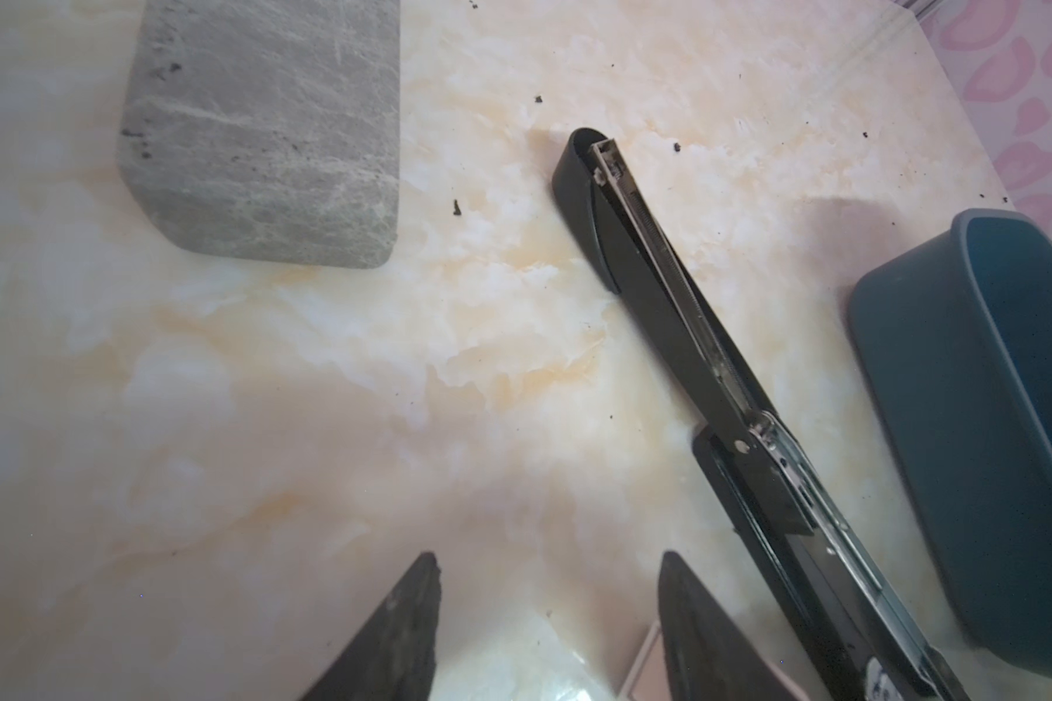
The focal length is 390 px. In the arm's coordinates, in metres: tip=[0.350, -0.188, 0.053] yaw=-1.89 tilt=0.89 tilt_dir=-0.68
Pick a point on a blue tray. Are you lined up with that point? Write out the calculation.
Blue tray: pixel (972, 425)
Spot straight below the gripper: (488, 554)
Error right in the image ≈ 0.235 m
Error up in the image ≈ 0.047 m
Image right, in the arm's axes = (cos(yaw), sin(yaw)) = (cos(-1.89), sin(-1.89)) = (-0.314, -0.949)
Image up, in the arm's axes = (-sin(yaw), cos(yaw)) = (0.949, -0.314)
Move = error right · image right + error up · image up = 0.235 · (-0.314, -0.949) + 0.047 · (0.949, -0.314) = (-0.029, -0.238) m
Goal = tip + move = (0.350, -0.188) + (-0.029, -0.238) = (0.321, -0.426) m
Length of the move = √((-0.029)² + (-0.238)²) = 0.240 m
Lined up (within 0.02 m)? 0.240 ≥ 0.02, so no
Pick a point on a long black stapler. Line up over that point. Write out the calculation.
Long black stapler: pixel (668, 291)
Spot straight below the gripper: (488, 554)
Error right in the image ≈ 0.064 m
Error up in the image ≈ 0.092 m
Image right, in the arm's axes = (cos(yaw), sin(yaw)) = (cos(-1.89), sin(-1.89)) = (-0.314, -0.949)
Image up, in the arm's axes = (-sin(yaw), cos(yaw)) = (0.949, -0.314)
Move = error right · image right + error up · image up = 0.064 · (-0.314, -0.949) + 0.092 · (0.949, -0.314) = (0.067, -0.090) m
Goal = tip + move = (0.350, -0.188) + (0.067, -0.090) = (0.417, -0.278) m
Length of the move = √(0.067² + (-0.090)²) = 0.112 m
Lined up to begin with (within 0.02 m)? 0.112 ≥ 0.02, so no
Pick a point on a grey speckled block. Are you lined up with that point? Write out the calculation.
Grey speckled block: pixel (260, 121)
Spot straight below the gripper: (488, 554)
Error right in the image ≈ -0.080 m
Error up in the image ≈ 0.109 m
Image right, in the arm's axes = (cos(yaw), sin(yaw)) = (cos(-1.89), sin(-1.89)) = (-0.314, -0.949)
Image up, in the arm's axes = (-sin(yaw), cos(yaw)) = (0.949, -0.314)
Move = error right · image right + error up · image up = -0.080 · (-0.314, -0.949) + 0.109 · (0.949, -0.314) = (0.129, 0.042) m
Goal = tip + move = (0.350, -0.188) + (0.129, 0.042) = (0.479, -0.146) m
Length of the move = √(0.129² + 0.042²) = 0.136 m
Lined up (within 0.02 m)? 0.136 ≥ 0.02, so no
